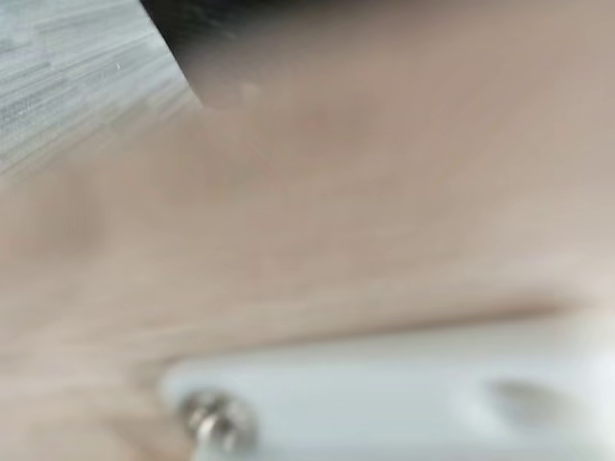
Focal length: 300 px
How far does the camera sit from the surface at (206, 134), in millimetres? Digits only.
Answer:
121
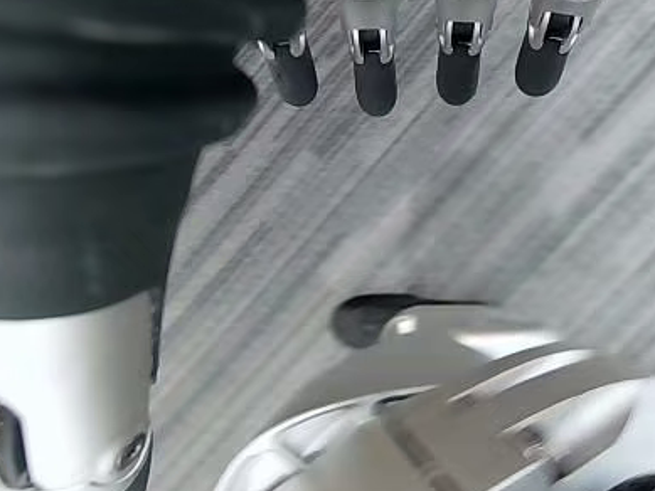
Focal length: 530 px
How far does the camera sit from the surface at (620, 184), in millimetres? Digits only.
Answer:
563
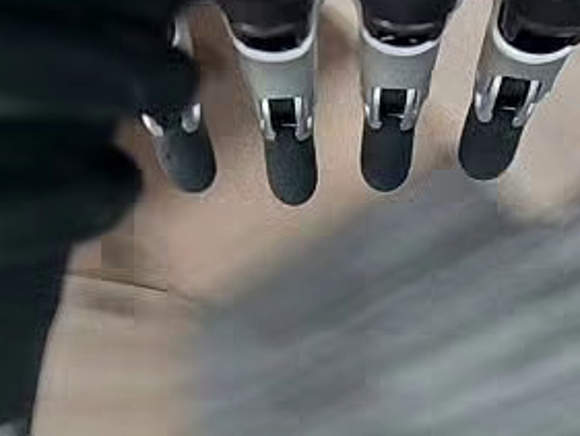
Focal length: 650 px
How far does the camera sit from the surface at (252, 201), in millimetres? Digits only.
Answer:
799
